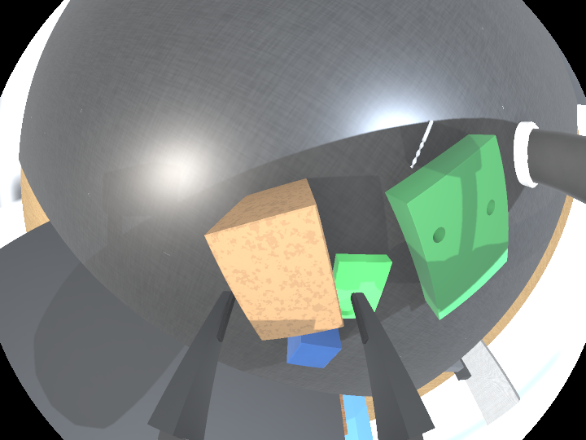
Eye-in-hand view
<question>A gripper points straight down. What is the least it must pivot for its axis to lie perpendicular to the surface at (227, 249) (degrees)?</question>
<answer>0°</answer>
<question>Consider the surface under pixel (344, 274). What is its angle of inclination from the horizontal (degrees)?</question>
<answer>0°</answer>
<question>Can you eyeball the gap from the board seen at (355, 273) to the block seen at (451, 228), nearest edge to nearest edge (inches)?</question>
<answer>0.9 in</answer>
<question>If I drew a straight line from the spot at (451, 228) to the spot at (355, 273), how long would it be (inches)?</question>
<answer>3.5 in</answer>
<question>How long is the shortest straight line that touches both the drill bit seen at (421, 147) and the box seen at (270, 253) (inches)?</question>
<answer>3.4 in</answer>
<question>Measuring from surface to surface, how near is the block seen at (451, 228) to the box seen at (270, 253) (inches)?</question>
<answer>2.4 in</answer>
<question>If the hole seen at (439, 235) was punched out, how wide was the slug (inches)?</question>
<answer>0.5 in</answer>
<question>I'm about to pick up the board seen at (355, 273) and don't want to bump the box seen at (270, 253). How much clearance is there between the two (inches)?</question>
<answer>0.3 in</answer>
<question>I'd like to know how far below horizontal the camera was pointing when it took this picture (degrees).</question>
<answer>71°</answer>
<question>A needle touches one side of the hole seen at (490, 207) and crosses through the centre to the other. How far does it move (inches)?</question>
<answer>0.6 in</answer>
